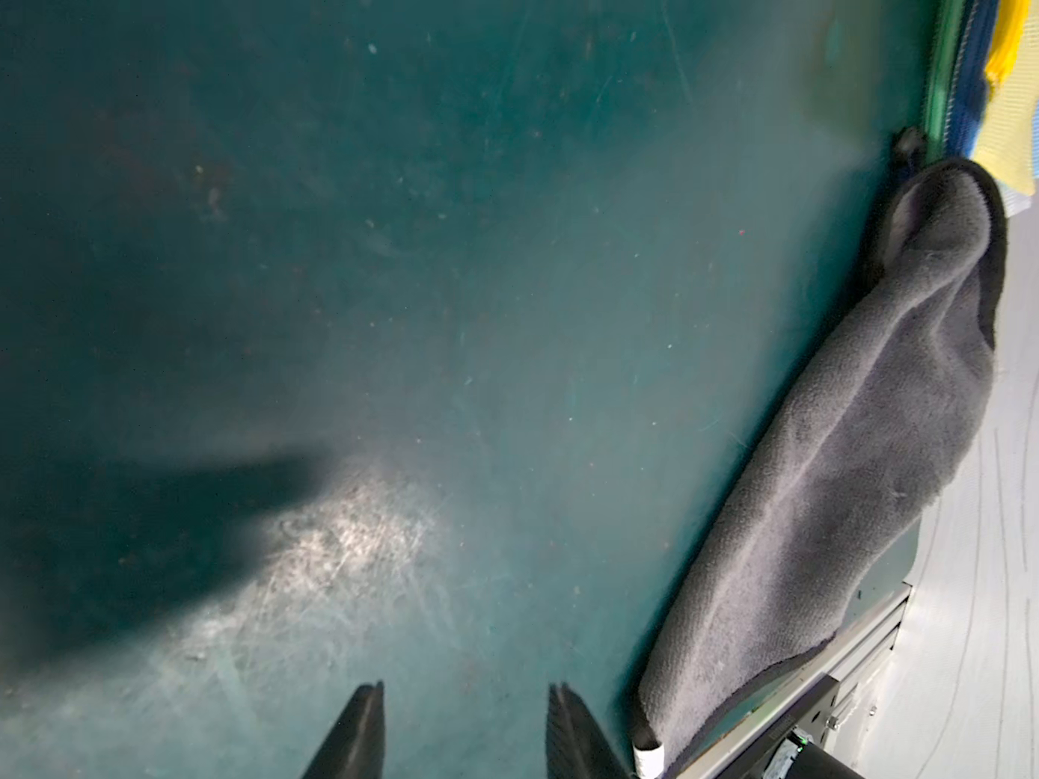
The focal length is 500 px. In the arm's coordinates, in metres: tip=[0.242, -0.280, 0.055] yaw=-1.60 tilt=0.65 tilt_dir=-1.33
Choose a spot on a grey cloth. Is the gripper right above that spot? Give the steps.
Grey cloth: pixel (868, 437)
Going straight down, the gripper lands at: (368, 600)
Offset right in the picture ≈ 0.268 m
Offset up in the picture ≈ -0.001 m
Picture right, in the arm's axes = (cos(yaw), sin(yaw)) = (cos(-1.60), sin(-1.60)) = (-0.029, -1.000)
Picture up, in the arm's axes = (-sin(yaw), cos(yaw)) = (1.000, -0.029)
Move = offset right * picture right + offset up * picture up = 0.268 * (-0.029, -1.000) + (-0.001) * (1.000, -0.029) = (-0.009, -0.268) m
Target = tip + move = (0.242, -0.280) + (-0.009, -0.268) = (0.233, -0.548) m
Length of the move = sqrt((-0.009)^2 + (-0.268)^2) = 0.268 m
Lined up (within 0.02 m)? 0.268 >= 0.02, so no
